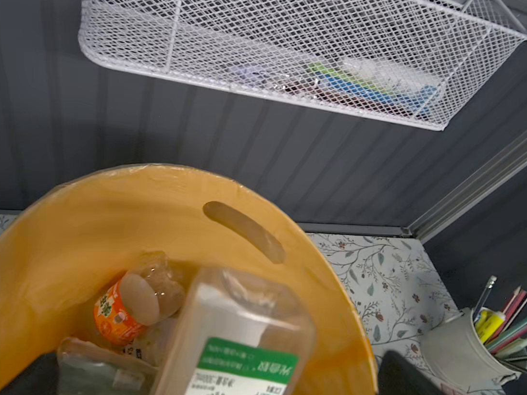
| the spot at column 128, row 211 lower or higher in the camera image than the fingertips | higher |
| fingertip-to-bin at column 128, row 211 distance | 21.4 cm |
